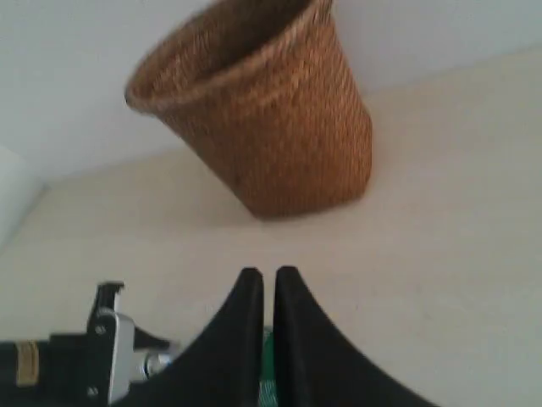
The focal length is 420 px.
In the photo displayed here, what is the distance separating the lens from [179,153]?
884 mm

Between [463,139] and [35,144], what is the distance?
89.9cm

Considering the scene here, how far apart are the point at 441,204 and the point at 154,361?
34.9 centimetres

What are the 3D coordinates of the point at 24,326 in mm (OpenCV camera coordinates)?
(-425, 243, 731)

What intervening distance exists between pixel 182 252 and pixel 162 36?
342 mm

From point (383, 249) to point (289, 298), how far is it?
38.4 cm

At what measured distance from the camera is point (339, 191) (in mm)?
514

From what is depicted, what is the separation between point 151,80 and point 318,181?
25.7cm

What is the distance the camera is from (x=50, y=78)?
0.790 metres

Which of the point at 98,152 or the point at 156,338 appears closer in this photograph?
the point at 156,338

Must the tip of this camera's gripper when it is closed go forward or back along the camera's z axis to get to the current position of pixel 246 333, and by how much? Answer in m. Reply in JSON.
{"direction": "back", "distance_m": 0.039}

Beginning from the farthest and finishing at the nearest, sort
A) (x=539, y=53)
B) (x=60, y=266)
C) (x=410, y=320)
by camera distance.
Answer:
(x=60, y=266) → (x=539, y=53) → (x=410, y=320)

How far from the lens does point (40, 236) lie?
958 millimetres

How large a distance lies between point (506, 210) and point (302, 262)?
0.732ft

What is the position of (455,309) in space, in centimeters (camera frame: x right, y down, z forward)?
(16.6, 11.0, 37.6)

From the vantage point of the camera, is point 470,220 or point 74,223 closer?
point 470,220

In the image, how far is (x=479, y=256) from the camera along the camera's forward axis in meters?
0.398

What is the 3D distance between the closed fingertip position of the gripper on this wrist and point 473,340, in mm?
303

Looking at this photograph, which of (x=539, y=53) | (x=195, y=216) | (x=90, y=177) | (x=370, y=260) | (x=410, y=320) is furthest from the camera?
(x=90, y=177)

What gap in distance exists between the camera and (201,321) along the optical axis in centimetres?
52.1

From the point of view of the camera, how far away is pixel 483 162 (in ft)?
1.549

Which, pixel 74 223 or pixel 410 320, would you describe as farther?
pixel 74 223

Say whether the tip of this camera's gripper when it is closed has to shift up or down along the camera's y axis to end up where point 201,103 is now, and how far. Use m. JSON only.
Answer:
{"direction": "up", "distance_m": 0.110}

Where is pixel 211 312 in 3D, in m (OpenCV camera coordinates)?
(-0.072, 0.158, 0.523)

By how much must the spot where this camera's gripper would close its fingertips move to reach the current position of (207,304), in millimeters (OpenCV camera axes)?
(-79, 121, 416)

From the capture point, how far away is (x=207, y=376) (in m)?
0.066

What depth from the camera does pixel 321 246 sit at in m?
0.506
